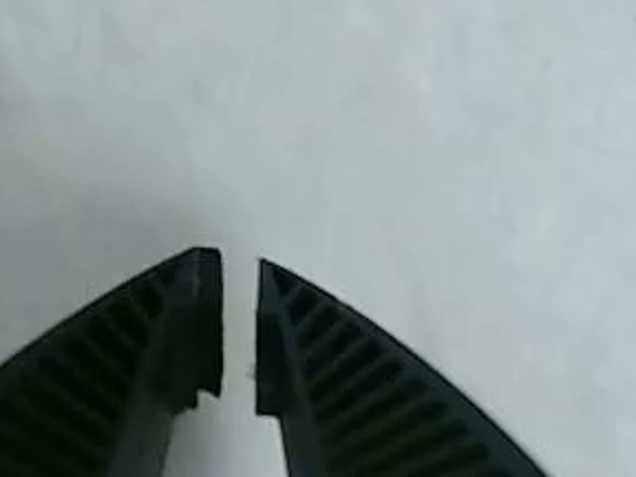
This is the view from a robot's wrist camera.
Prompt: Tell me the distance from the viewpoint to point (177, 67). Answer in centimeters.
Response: 14.0 centimeters.

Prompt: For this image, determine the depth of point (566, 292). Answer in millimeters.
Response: 141 millimeters.

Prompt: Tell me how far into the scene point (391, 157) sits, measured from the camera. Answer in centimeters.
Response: 14.1 centimeters.

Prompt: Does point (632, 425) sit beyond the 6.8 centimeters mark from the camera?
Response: Yes.

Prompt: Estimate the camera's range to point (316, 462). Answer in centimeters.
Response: 9.6 centimeters.

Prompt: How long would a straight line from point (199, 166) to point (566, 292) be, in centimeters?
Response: 5.4 centimeters.

